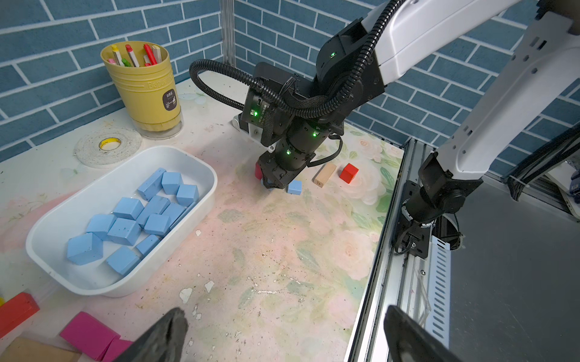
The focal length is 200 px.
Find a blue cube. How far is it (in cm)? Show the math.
Location: (85, 245)
Endpoints: (80, 235), (88, 262)
Size in pixels = √((88 - 80)² + (262 - 235)²) = 28 px
True size ≈ 4.0 cm
Distance = focal length · true size / size in pixels = 200 · 4.0 / 28 = 28.6 cm
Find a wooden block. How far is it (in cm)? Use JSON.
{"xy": [325, 172], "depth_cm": 49.8}
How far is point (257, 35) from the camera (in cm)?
69.5
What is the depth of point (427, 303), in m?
0.362
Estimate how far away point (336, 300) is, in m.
0.343
